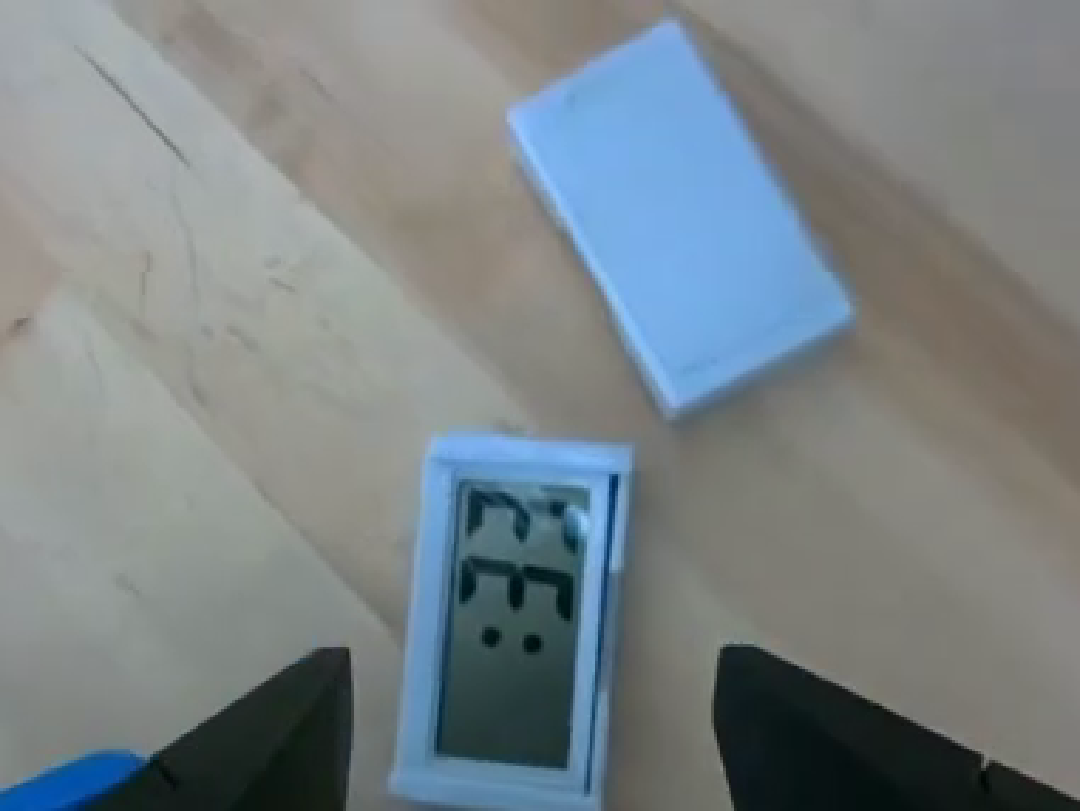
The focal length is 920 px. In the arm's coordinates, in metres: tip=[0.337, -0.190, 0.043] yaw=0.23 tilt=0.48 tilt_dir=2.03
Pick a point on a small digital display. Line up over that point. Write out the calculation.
Small digital display: pixel (520, 523)
Spot straight below the gripper: (548, 666)
Gap right in the image ≈ -0.005 m
Gap up in the image ≈ 0.024 m
Image right, in the arm's axes = (cos(yaw), sin(yaw)) = (cos(0.23), sin(0.23)) = (0.974, 0.228)
Image up, in the arm's axes = (-sin(yaw), cos(yaw)) = (-0.228, 0.974)
Move = gap right · image right + gap up · image up = -0.005 · (0.974, 0.228) + 0.024 · (-0.228, 0.974) = (-0.010, 0.022) m
Target = tip + move = (0.337, -0.190) + (-0.010, 0.022) = (0.327, -0.168) m
Length of the move = √((-0.010)² + 0.022²) = 0.024 m
Already lined up (within 0.02 m)? 0.024 ≥ 0.02, so no
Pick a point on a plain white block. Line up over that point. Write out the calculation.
Plain white block: pixel (659, 185)
Spot straight below the gripper: (548, 666)
Gap right in the image ≈ 0.019 m
Gap up in the image ≈ 0.079 m
Image right, in the arm's axes = (cos(yaw), sin(yaw)) = (cos(0.23), sin(0.23)) = (0.974, 0.228)
Image up, in the arm's axes = (-sin(yaw), cos(yaw)) = (-0.228, 0.974)
Move = gap right · image right + gap up · image up = 0.019 · (0.974, 0.228) + 0.079 · (-0.228, 0.974) = (0.000, 0.081) m
Target = tip + move = (0.337, -0.190) + (0.000, 0.081) = (0.337, -0.109) m
Length of the move = √(0.000² + 0.081²) = 0.081 m
Already lined up (within 0.02 m)? 0.081 ≥ 0.02, so no
